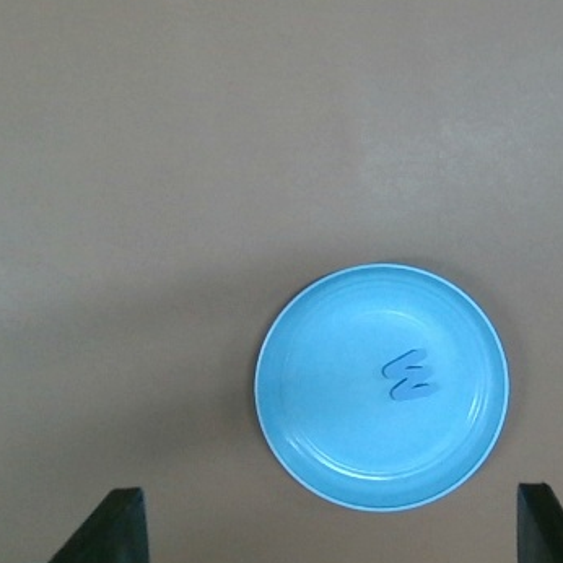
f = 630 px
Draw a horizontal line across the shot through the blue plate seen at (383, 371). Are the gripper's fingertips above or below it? below
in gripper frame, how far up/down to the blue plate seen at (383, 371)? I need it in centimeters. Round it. down 7
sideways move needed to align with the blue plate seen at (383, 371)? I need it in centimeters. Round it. right 2
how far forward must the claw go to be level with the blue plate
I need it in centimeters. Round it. 34
